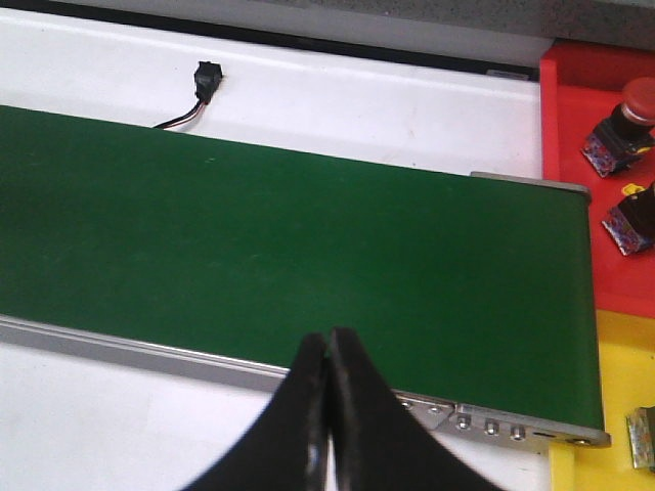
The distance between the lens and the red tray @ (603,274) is 37 centimeters.
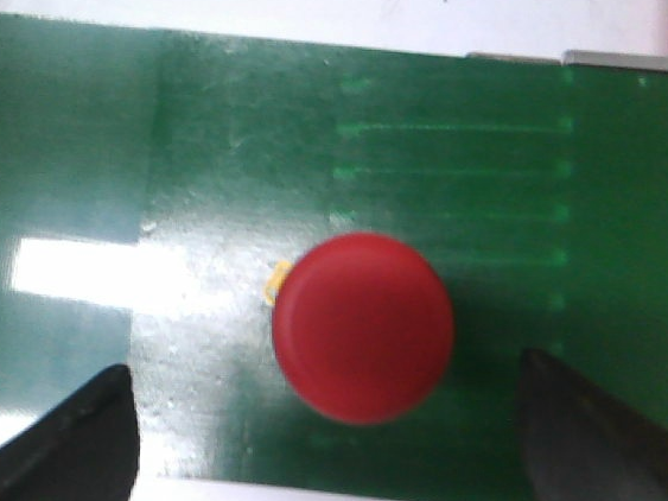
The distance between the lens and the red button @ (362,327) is 14 centimeters.
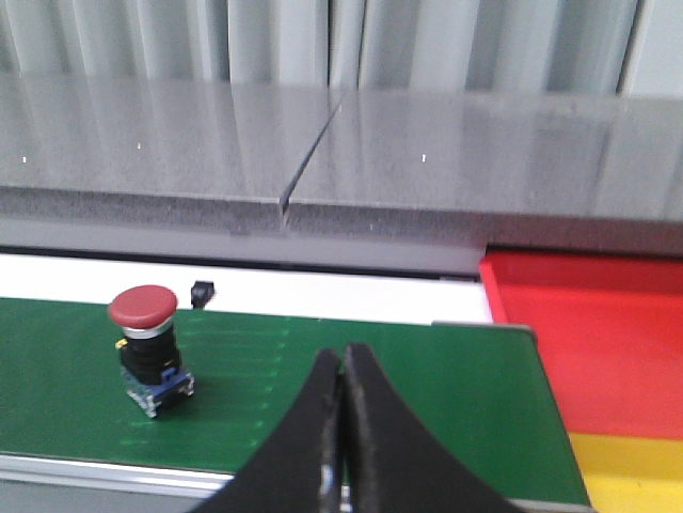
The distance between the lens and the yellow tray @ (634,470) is 36 centimeters.
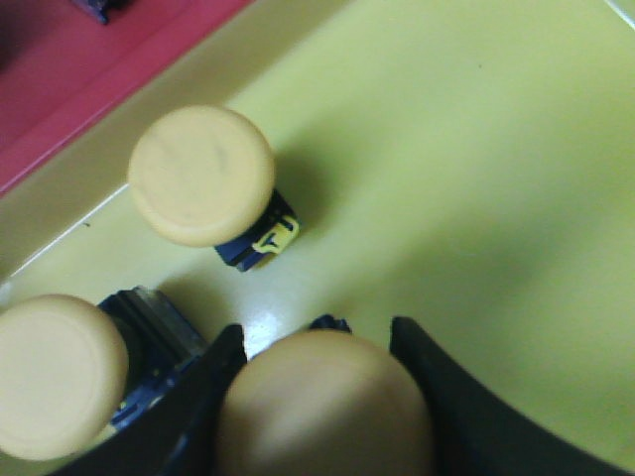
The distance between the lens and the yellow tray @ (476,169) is 20 centimeters.
